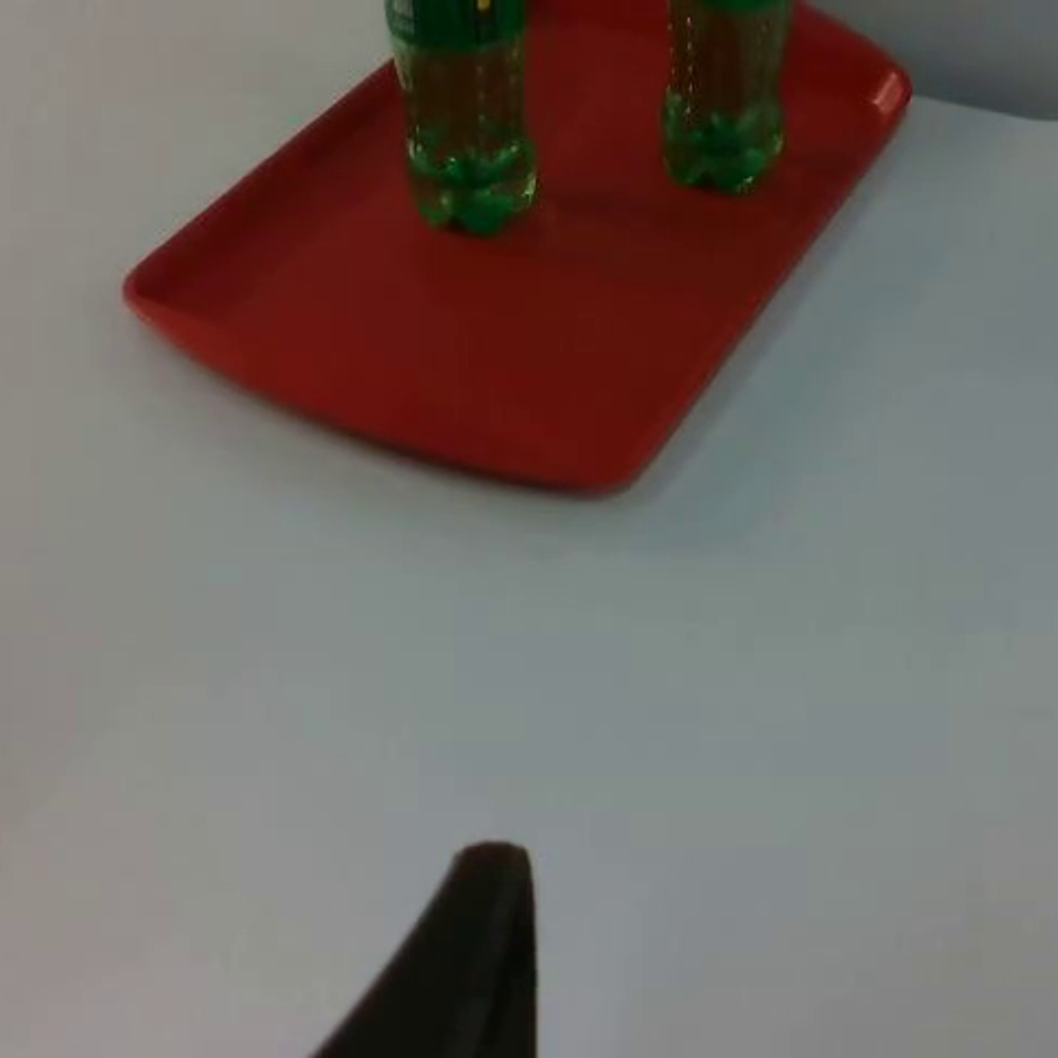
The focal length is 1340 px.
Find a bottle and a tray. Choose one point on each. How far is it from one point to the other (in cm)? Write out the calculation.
Bottle: at (459, 49), depth ≈ 57.1 cm
Tray: at (538, 353), depth ≈ 58.8 cm
Difference in the image plane ≈ 12.9 cm
Depth difference = 58.8 - 57.1 = 1.7 cm
Straight-line distance = √(difference in the image plane² + depth difference²) = √(12.9² + 1.7²) = 13.0 cm
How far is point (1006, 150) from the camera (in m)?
0.69
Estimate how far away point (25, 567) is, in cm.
51.7
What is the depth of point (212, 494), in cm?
54.0
